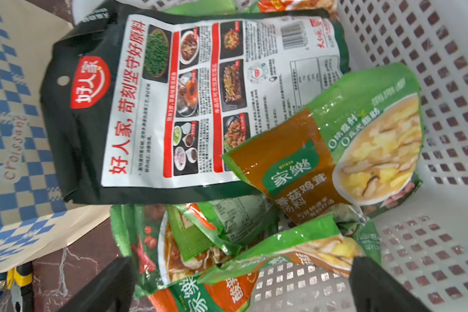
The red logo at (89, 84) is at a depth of 198 mm.
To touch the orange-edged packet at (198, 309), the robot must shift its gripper 33 mm left, 104 mm down and 43 mm forward.
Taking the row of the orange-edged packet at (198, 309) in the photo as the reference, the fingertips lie above it.
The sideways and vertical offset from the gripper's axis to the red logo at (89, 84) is 127 mm left and 33 mm up.
